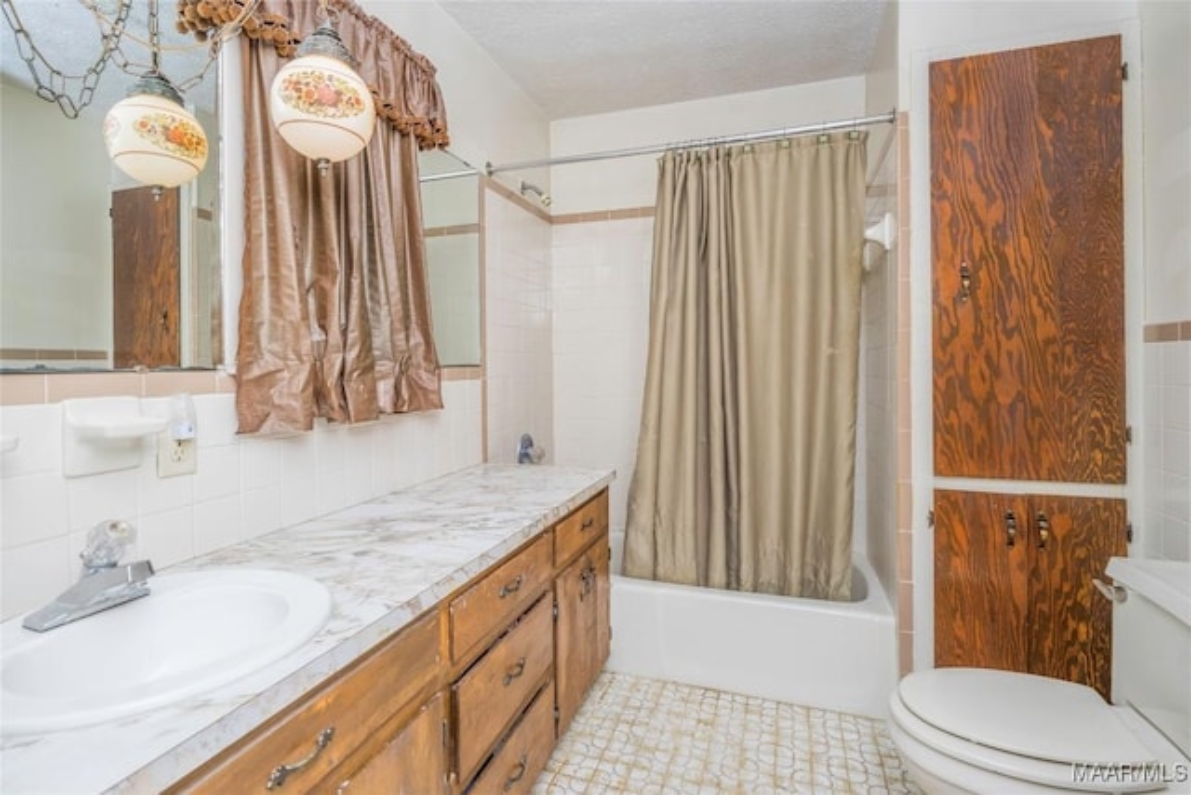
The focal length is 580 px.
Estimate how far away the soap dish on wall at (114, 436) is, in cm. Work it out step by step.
Edges: (61, 424), (167, 424)
Real size ≈ 17.9 cm
Size in pixels = 167 - 61 = 106 px
Distance = focal length * real size / size in pixels = 580 * 17.9 / 106 = 97.9 cm
